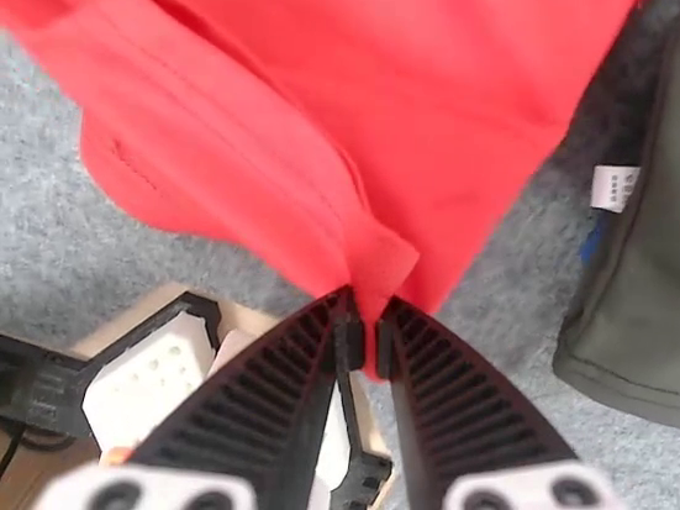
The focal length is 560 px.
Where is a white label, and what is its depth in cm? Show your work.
Pixel: (612, 182)
Opposite edges: (612, 211), (617, 165)
Apparent size = √((617 - 612)² + (211 - 165)²) = 46 px
True size ≈ 1.4 cm
Depth = focal length × true size / apparent size = 560 × 1.4 / 46 = 17.0 cm
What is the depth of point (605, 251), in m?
0.171
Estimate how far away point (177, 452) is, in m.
0.079
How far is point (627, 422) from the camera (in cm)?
24.1
